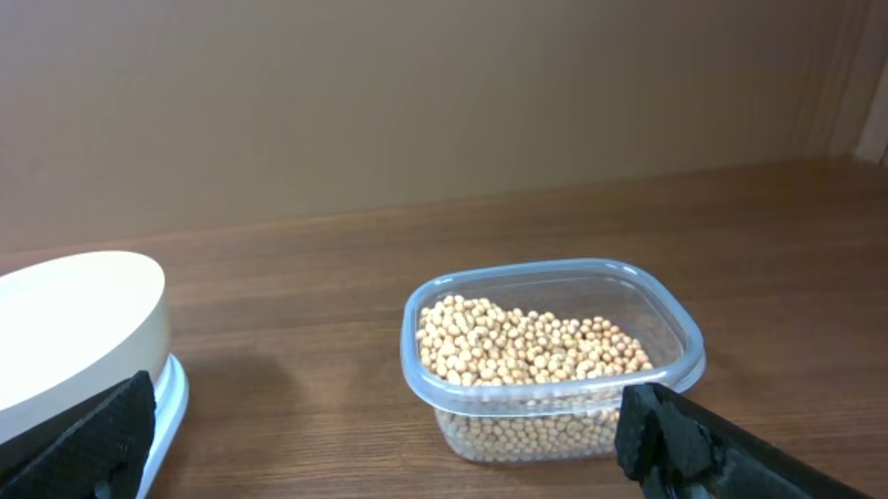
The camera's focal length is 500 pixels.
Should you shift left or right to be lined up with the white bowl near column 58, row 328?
The answer is left.
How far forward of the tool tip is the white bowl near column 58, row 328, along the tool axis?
Still 0.229 m.
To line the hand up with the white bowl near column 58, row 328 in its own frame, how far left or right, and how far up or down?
It's 0.255 m to the left and 0.154 m down.
